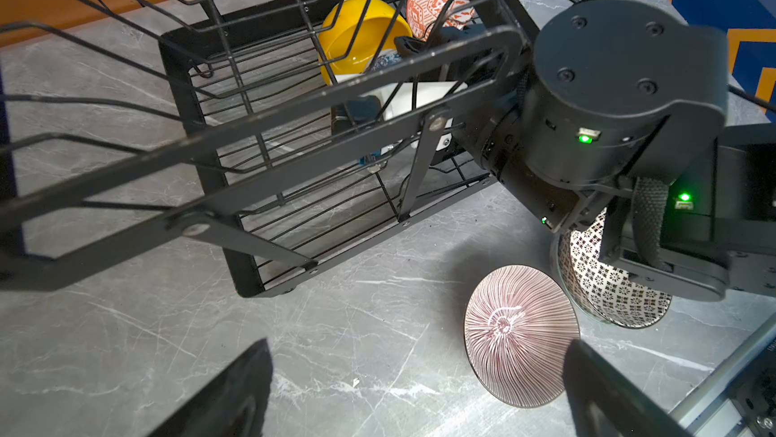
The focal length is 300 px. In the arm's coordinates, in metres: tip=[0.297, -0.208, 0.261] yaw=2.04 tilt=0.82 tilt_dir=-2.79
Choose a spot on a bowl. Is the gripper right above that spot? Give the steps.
Bowl: at (336, 38)
Spot straight below the gripper: (390, 320)
Error right in the image: about -0.062 m
Error up in the image: about 0.247 m
Image right, in the arm's axes = (cos(yaw), sin(yaw)) = (cos(2.04), sin(2.04)) = (-0.452, 0.892)
Image up, in the arm's axes = (-sin(yaw), cos(yaw)) = (-0.892, -0.452)
Move = error right * image right + error up * image up = -0.062 * (-0.452, 0.892) + 0.247 * (-0.892, -0.452) = (-0.192, -0.167) m
New position = tip + move = (0.297, -0.208) + (-0.192, -0.167) = (0.105, -0.375) m
Length of the move = sqrt((-0.192)^2 + (-0.167)^2) = 0.254 m
Lined up (within 0.02 m)? 0.254 >= 0.02, so no
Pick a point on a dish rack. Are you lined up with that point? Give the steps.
Dish rack: at (252, 46)
Spot straight below the gripper: (390, 320)
Error right in the image: about -0.184 m
Error up in the image: about 0.309 m
Image right, in the arm's axes = (cos(yaw), sin(yaw)) = (cos(2.04), sin(2.04)) = (-0.452, 0.892)
Image up, in the arm's axes = (-sin(yaw), cos(yaw)) = (-0.892, -0.452)
Move = error right * image right + error up * image up = -0.184 * (-0.452, 0.892) + 0.309 * (-0.892, -0.452) = (-0.192, -0.304) m
New position = tip + move = (0.297, -0.208) + (-0.192, -0.304) = (0.105, -0.512) m
Length of the move = sqrt((-0.192)^2 + (-0.304)^2) = 0.360 m
Lined up (within 0.02 m)? 0.360 >= 0.02, so no
